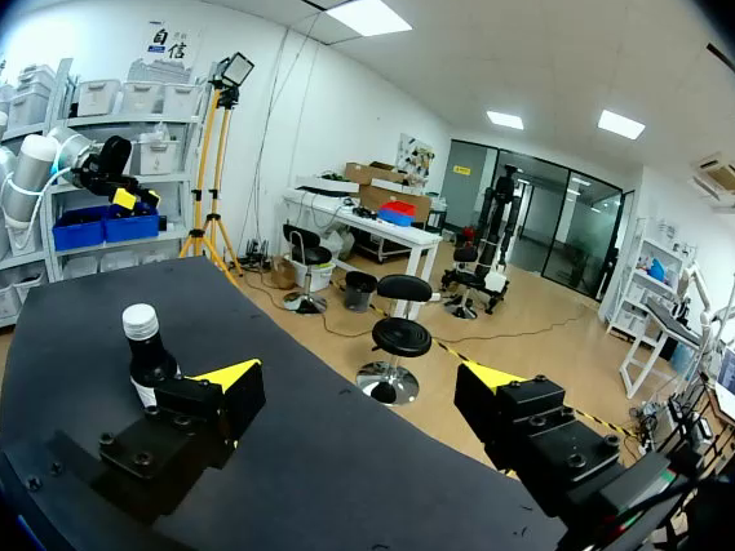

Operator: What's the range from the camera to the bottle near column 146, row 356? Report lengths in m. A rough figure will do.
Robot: 0.2 m
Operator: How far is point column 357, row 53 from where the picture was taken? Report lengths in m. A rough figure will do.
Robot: 2.4 m
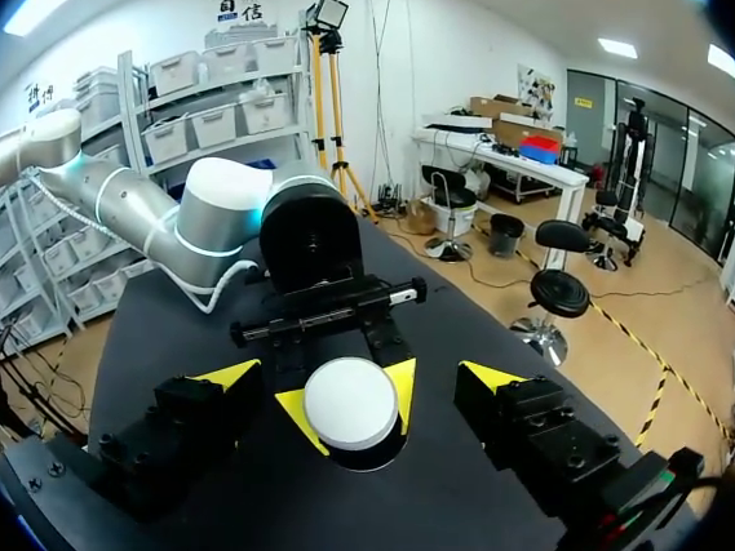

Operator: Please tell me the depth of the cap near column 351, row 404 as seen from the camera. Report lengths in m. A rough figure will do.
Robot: 0.1 m
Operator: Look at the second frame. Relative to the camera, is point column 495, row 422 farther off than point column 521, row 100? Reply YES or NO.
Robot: NO
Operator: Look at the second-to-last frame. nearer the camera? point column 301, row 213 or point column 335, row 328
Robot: point column 335, row 328
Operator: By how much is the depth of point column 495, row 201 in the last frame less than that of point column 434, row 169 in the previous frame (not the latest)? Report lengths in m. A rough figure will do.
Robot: 2.3 m
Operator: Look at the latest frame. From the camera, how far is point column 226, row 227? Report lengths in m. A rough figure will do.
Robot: 0.3 m
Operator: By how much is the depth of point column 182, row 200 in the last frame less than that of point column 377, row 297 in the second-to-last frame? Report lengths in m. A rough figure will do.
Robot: 2.3 m
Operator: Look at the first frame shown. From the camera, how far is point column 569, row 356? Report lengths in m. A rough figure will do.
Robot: 2.1 m
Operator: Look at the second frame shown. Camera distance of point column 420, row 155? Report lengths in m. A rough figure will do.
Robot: 2.4 m
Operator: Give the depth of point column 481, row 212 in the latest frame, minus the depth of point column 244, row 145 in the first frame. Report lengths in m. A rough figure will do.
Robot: 0.4 m
